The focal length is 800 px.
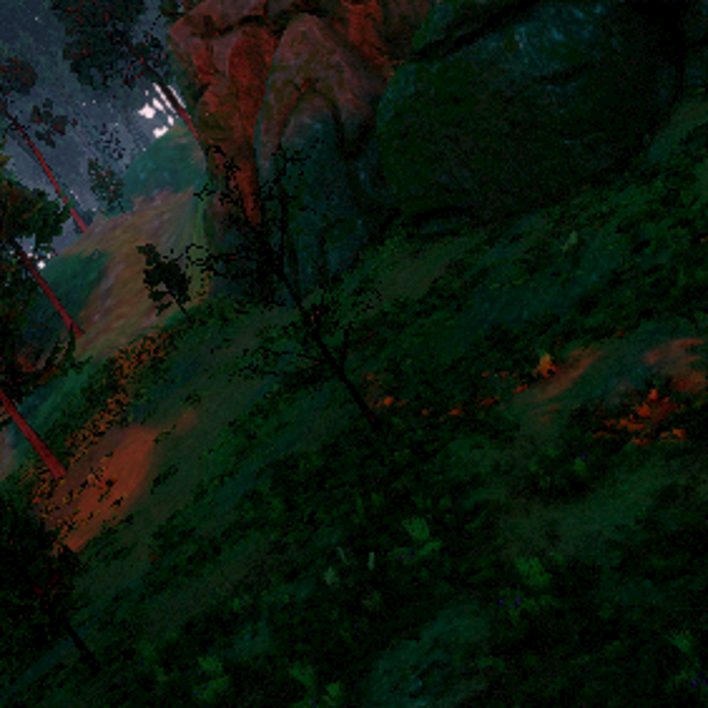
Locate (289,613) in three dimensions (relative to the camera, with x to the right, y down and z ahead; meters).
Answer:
(-0.83, 3.35, 9.95)

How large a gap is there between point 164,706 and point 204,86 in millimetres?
28811

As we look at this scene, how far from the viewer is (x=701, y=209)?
13747 millimetres

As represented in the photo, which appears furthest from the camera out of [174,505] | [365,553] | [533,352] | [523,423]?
[174,505]

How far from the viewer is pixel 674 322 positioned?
11877mm

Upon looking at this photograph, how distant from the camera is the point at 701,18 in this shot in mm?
19934

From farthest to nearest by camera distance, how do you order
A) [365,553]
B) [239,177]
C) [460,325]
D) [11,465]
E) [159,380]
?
[11,465]
[239,177]
[159,380]
[460,325]
[365,553]

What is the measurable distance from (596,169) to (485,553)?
12.3 metres

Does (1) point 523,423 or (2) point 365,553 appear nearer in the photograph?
(2) point 365,553

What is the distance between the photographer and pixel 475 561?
28.3ft

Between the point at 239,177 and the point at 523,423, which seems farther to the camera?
the point at 239,177

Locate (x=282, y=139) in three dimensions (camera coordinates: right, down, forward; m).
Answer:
(-2.65, -7.24, 28.63)

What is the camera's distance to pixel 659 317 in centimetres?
1227

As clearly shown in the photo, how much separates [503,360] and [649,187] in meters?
4.21

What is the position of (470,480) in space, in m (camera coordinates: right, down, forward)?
(1.48, 1.73, 10.83)

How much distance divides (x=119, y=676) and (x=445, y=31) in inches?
648

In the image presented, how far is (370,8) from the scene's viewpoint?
103 ft

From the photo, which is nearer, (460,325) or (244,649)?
(244,649)

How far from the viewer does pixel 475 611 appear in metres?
7.76

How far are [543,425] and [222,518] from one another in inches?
282

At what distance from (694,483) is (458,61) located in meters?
15.0

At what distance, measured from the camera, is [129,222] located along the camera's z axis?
2449 inches

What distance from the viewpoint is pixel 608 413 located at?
34.6ft
